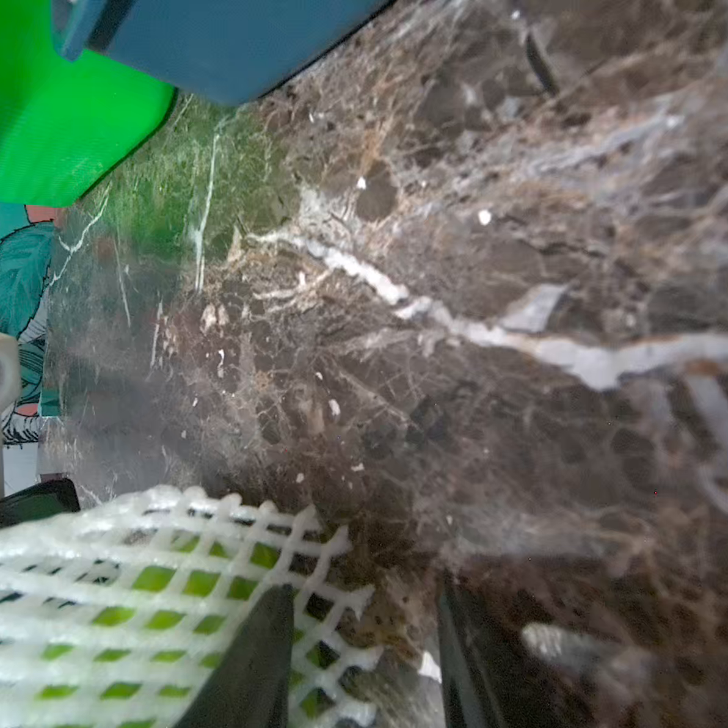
the green basket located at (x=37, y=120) offset above or below gripper aim (wrist camera):
up: 0.104 m
sideways offset of the green basket from fingertips:
left: 0.176 m
jaw tips to the green basket forward along the tool axis:
0.192 m
